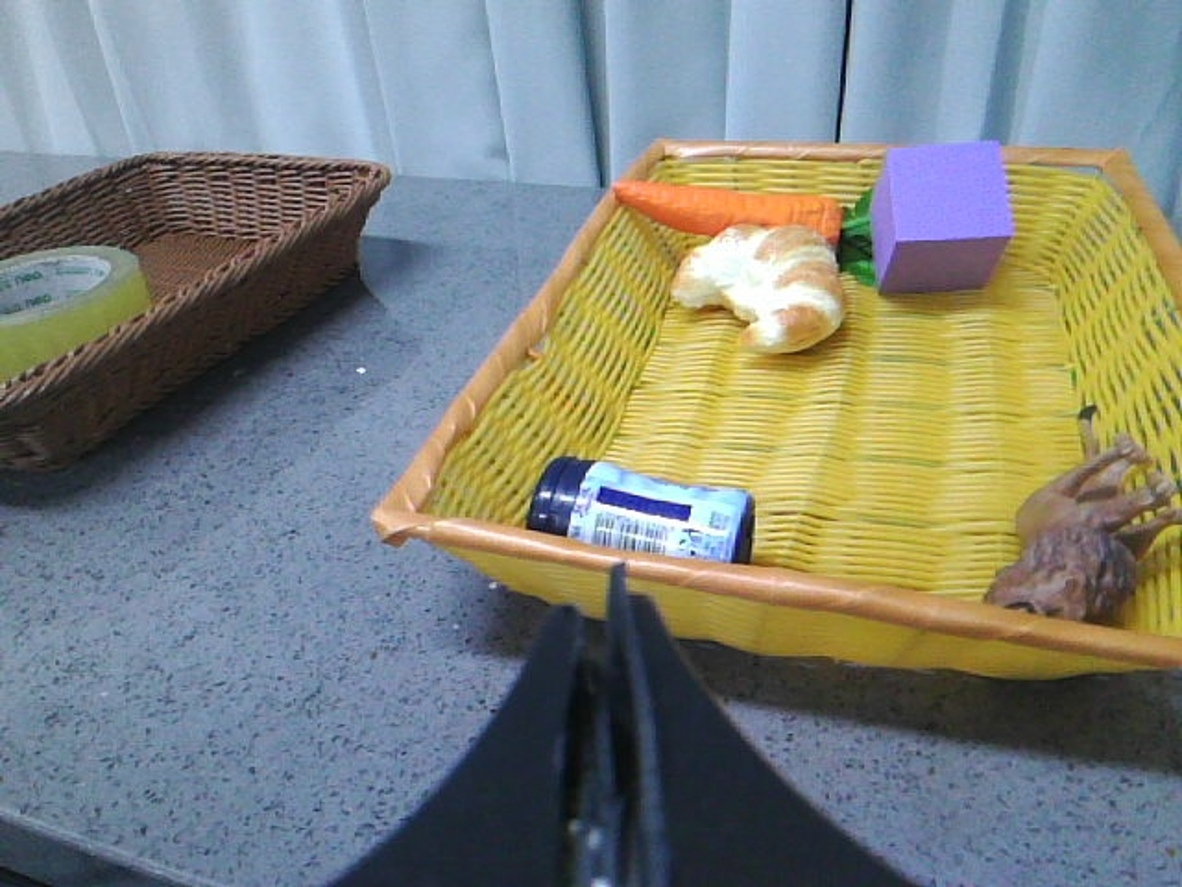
Across, is the purple cube bigger than 0.059 m?
yes

